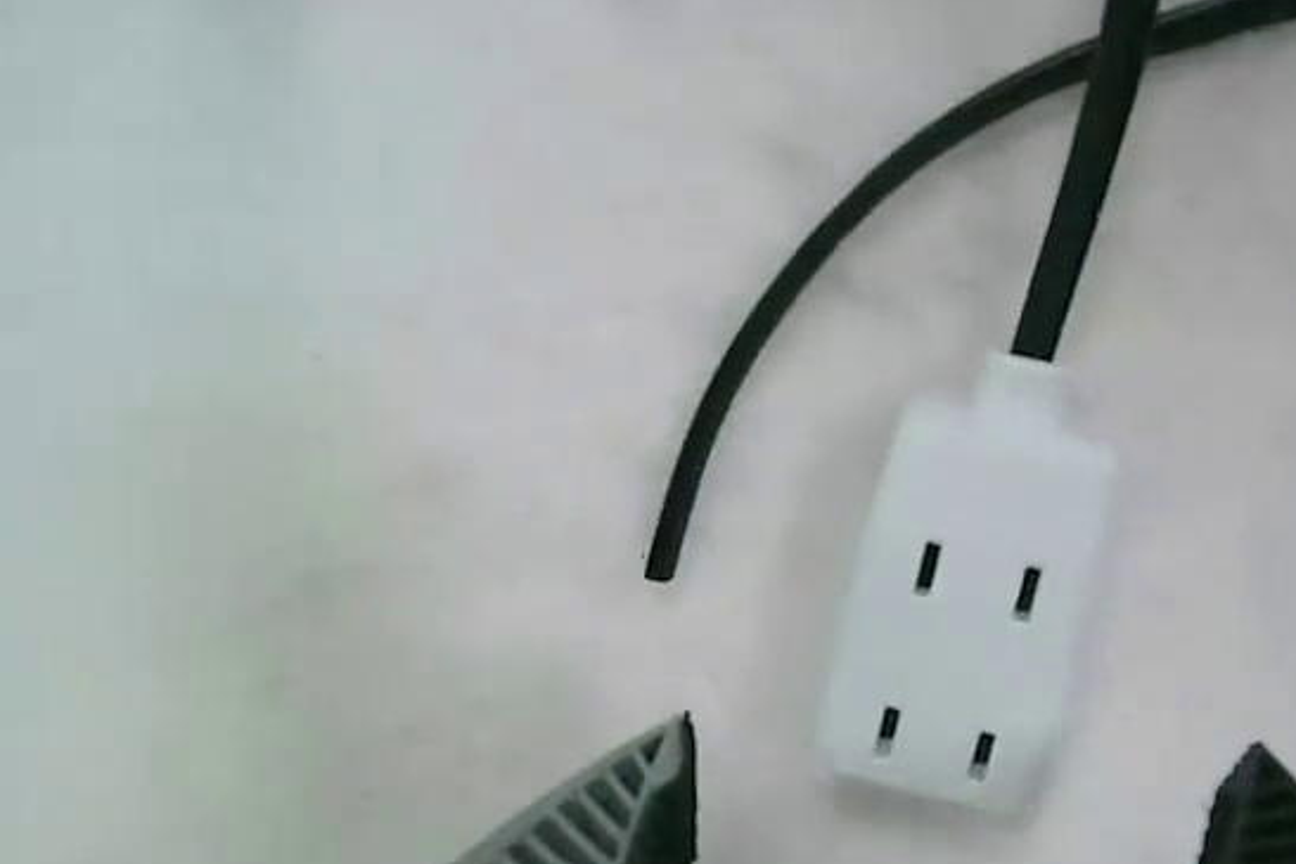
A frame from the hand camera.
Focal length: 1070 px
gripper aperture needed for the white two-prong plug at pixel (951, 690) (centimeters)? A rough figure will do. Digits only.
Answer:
3
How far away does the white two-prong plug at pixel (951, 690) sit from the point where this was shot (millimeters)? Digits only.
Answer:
153
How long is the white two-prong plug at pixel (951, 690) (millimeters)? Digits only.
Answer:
64
